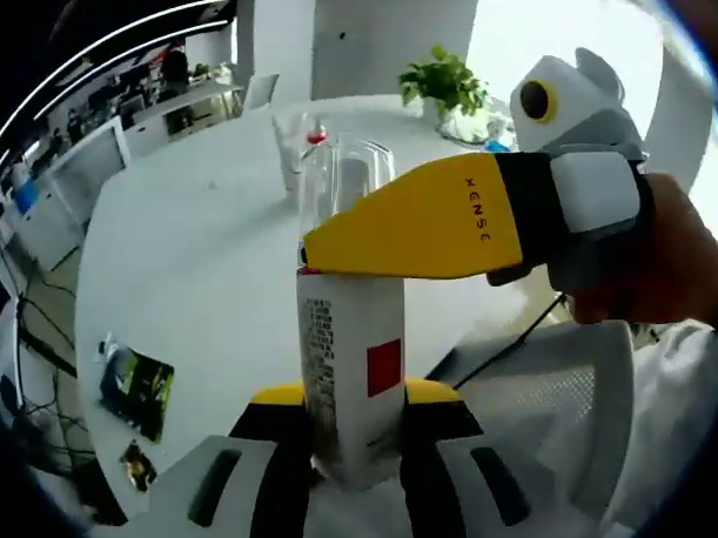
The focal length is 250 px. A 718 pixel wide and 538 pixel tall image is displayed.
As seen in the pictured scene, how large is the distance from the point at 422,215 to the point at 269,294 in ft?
1.036

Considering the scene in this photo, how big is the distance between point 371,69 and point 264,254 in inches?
117.73

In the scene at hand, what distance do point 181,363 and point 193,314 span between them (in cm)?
7.6

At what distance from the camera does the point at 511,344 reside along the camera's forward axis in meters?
0.214

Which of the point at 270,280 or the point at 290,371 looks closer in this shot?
the point at 290,371

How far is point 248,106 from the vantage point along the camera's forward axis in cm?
132.5

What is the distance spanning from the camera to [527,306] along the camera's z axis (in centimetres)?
34.1

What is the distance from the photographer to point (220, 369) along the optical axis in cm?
25.6

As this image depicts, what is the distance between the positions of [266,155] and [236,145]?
6.75 inches

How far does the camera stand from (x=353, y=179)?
7.8cm

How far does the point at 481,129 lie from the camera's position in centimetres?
89.2

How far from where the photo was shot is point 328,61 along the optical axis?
2466 mm

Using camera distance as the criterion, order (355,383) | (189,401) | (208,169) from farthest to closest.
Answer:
(208,169) → (189,401) → (355,383)

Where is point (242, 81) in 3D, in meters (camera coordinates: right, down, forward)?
(-1.350, -2.168, 2.050)

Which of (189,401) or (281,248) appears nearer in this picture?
(189,401)

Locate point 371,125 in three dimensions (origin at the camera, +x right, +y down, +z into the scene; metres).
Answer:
(0.047, -0.528, 0.808)

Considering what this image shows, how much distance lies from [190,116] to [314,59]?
2.153 meters

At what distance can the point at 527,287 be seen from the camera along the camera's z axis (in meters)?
0.366

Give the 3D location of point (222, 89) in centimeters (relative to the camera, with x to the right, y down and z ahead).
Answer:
(-138.7, -181.7, 176.3)

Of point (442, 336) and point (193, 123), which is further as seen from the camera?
point (193, 123)

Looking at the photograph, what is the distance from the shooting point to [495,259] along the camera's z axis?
46 mm

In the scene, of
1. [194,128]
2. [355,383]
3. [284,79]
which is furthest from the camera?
[194,128]

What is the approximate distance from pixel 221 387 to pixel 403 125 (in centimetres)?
98.4
